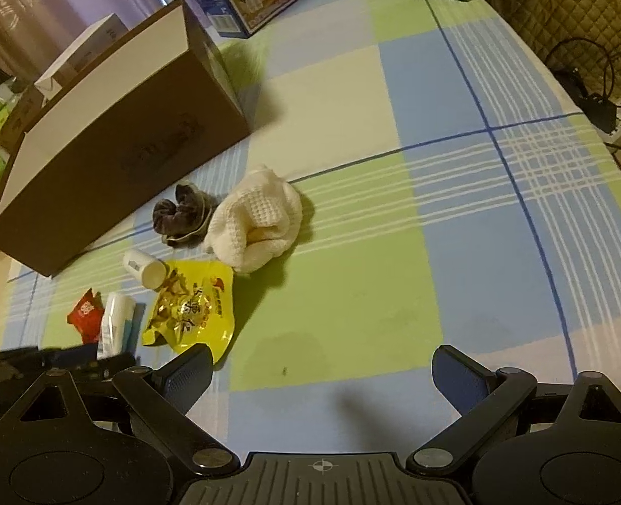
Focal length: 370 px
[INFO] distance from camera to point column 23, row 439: 50 millimeters.
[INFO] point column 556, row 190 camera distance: 222 millimeters.
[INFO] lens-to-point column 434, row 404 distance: 193 millimeters.
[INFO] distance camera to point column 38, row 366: 246 millimeters.
